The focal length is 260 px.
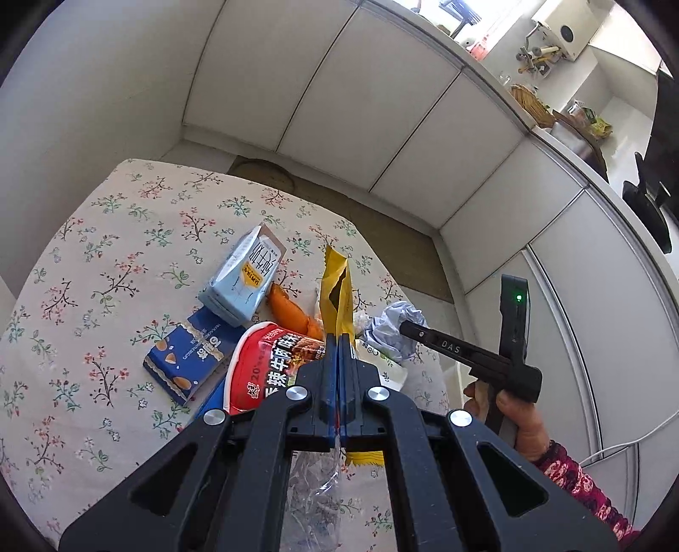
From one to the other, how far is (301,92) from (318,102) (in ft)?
0.220

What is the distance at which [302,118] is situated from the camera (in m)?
0.770

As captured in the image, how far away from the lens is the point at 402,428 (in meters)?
0.061

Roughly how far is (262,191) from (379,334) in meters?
0.288

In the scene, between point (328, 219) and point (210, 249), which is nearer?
point (210, 249)

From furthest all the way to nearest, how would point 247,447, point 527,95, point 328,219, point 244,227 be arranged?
point 527,95
point 328,219
point 244,227
point 247,447

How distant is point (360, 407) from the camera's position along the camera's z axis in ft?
0.249

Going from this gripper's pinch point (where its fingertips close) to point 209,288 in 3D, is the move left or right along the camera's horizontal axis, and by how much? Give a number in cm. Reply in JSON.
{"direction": "left", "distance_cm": 11.6}

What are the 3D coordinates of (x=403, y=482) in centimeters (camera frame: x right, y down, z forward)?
(1.4, 4.5, 4.3)

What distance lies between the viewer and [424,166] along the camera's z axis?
36.10 inches

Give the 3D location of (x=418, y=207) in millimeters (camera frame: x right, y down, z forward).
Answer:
(342, -302, 1075)

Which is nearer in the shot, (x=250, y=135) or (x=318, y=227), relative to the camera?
(x=318, y=227)

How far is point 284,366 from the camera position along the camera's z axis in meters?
0.192

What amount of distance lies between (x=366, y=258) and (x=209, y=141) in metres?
0.817

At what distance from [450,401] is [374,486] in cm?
21.3

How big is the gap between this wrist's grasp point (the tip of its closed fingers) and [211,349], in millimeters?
155

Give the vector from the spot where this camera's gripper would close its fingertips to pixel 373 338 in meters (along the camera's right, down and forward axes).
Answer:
(0.041, 0.038, 0.175)

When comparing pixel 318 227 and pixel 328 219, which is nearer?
pixel 318 227

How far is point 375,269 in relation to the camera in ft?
1.486

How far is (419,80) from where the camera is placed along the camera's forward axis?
2.141 ft

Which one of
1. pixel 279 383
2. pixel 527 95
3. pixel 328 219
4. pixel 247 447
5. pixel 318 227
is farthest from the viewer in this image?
pixel 527 95

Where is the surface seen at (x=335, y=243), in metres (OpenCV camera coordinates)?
(-0.006, -0.055, 0.422)

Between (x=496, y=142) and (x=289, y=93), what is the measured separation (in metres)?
0.797

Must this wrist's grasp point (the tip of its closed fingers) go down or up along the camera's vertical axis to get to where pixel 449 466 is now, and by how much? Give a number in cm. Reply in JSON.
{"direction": "down", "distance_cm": 1.7}

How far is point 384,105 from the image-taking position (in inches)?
28.94

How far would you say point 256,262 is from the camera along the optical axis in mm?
270

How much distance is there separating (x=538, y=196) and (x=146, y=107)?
4.091 ft
